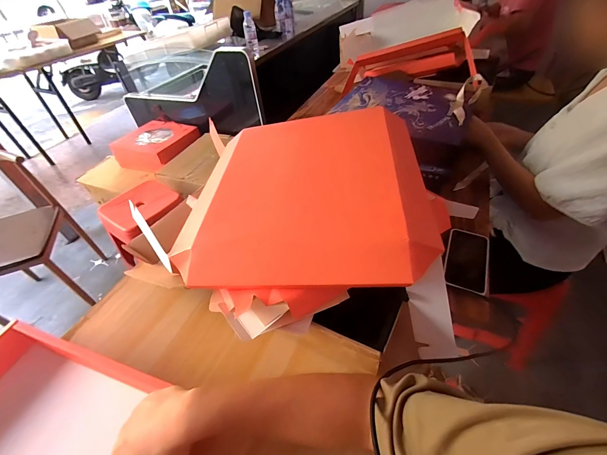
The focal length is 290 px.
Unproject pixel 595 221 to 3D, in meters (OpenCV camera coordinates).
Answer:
(0.612, -0.013, 0.611)

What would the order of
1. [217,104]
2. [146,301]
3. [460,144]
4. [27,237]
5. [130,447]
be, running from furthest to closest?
[217,104] → [27,237] → [460,144] → [146,301] → [130,447]

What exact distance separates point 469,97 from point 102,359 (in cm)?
104.7

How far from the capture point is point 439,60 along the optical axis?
1040mm

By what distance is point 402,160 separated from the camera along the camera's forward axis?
516 mm

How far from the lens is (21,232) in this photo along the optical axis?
132.8cm

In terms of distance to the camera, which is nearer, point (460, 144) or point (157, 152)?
point (460, 144)

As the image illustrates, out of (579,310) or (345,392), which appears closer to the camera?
(345,392)

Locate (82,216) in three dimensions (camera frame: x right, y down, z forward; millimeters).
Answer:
(-1669, -84, 2205)

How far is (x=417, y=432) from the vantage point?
0.29 m

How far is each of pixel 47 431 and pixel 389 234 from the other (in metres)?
0.61

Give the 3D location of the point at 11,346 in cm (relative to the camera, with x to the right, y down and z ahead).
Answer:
(-49.7, 20.3, 49.5)

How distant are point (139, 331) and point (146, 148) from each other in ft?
4.90

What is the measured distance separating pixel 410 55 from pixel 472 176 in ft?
1.87

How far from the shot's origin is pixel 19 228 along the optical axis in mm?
1350

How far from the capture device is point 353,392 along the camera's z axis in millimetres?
369

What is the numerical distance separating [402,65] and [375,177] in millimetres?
847

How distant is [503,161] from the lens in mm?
751

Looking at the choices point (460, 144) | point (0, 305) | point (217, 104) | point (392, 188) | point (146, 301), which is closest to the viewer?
point (392, 188)

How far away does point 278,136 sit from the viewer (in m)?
0.66

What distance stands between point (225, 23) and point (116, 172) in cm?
116.4

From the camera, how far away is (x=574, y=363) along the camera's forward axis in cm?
128.0

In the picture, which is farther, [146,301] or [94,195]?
[94,195]
